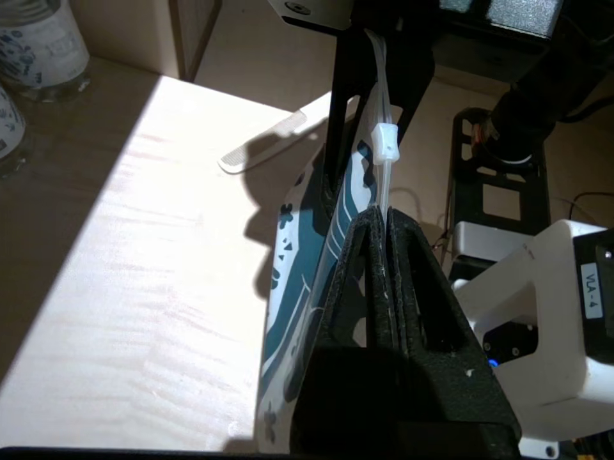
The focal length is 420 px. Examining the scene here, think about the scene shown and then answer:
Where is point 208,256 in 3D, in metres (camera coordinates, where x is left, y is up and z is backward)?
(0.077, -0.021, -0.341)

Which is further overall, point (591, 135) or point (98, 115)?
point (591, 135)

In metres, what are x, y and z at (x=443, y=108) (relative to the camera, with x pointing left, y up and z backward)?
(-0.517, 0.458, -1.519)

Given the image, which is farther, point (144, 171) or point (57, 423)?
point (144, 171)

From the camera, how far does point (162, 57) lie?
39.2 centimetres

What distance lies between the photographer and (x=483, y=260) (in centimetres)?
53.3

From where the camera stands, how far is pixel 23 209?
33.6 cm

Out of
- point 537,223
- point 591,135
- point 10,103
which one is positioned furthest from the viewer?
point 591,135

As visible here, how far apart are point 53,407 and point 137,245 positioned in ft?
0.399

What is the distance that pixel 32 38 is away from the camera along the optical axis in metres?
0.321

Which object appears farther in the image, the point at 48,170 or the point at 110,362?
the point at 48,170

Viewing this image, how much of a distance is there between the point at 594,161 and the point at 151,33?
1789 millimetres

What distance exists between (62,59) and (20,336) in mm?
214

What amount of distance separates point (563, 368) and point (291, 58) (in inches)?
54.94

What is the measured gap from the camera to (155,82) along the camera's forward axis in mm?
406

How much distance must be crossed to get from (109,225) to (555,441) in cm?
49.2

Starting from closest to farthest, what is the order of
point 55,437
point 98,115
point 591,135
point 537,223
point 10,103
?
point 55,437 < point 10,103 < point 98,115 < point 537,223 < point 591,135

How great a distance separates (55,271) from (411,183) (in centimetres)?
118.1

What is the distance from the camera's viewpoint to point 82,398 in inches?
11.23

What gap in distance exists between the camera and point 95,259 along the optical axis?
0.327 meters

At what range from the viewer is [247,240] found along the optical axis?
13.86 inches

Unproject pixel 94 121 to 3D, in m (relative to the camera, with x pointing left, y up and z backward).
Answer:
(0.182, 0.093, -0.378)

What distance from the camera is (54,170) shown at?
0.353 m
